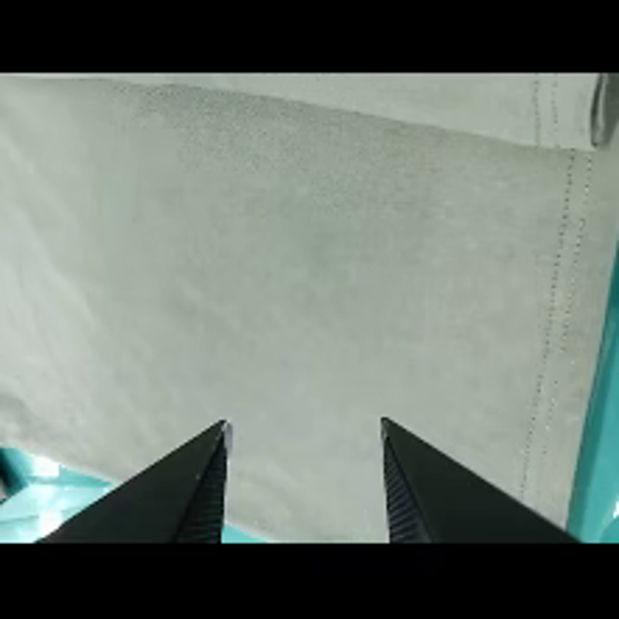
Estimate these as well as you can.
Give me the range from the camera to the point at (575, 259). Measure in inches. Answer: Close to 9.0 inches.
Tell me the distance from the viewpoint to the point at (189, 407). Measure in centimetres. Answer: 32.6 centimetres.
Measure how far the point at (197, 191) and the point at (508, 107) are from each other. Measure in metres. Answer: Around 0.134 metres, point to point.
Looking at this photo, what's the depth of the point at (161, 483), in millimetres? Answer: It's 120 millimetres away.
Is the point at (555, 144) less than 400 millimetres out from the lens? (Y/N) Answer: Y
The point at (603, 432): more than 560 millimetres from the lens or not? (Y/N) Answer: N
